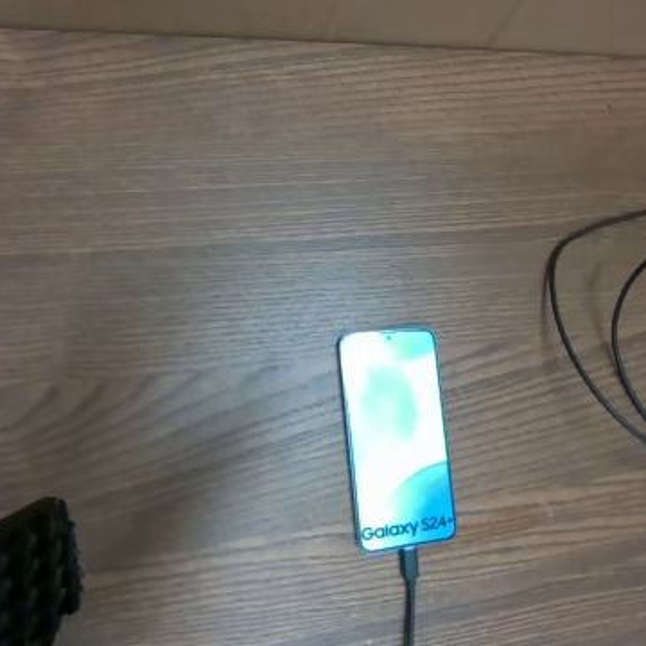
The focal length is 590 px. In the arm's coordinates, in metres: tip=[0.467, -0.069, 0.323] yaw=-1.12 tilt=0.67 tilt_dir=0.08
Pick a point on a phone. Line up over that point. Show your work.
Phone: pixel (388, 359)
Where the gripper would land: (225, 443)
Gap right in the picture ≈ 0.115 m
Gap up in the picture ≈ 0.062 m
Picture right, in the arm's axes = (cos(yaw), sin(yaw)) = (cos(-1.12), sin(-1.12)) = (0.436, -0.900)
Picture up, in the arm's axes = (-sin(yaw), cos(yaw)) = (0.900, 0.436)
Move = gap right × picture right + gap up × picture up = 0.115 × (0.436, -0.900) + 0.062 × (0.900, 0.436) = (0.106, -0.076) m
New position = tip + move = (0.467, -0.069) + (0.106, -0.076) = (0.573, -0.145) m
Length of the move = √(0.106² + (-0.076)²) = 0.130 m
Lined up already (within 0.02 m)? 0.130 ≥ 0.02, so no
